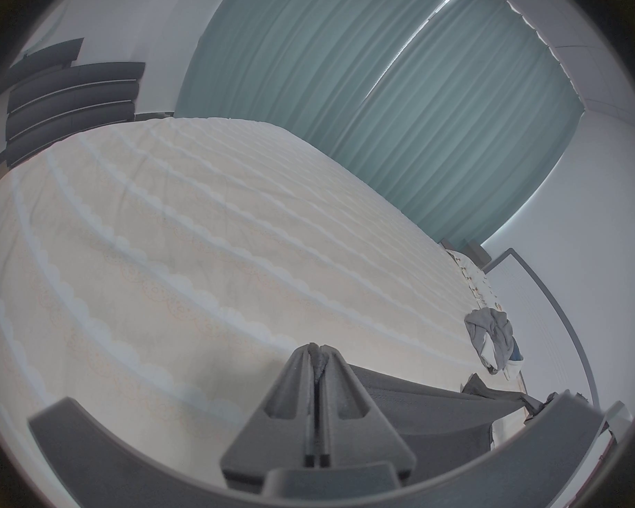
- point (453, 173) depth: 118.9 centimeters
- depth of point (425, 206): 140.3 centimeters
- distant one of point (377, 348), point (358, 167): point (358, 167)
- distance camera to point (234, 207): 25.9 centimeters
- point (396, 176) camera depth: 132.0 centimeters
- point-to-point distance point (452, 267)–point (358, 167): 101.0 centimeters
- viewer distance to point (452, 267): 97.3 centimeters
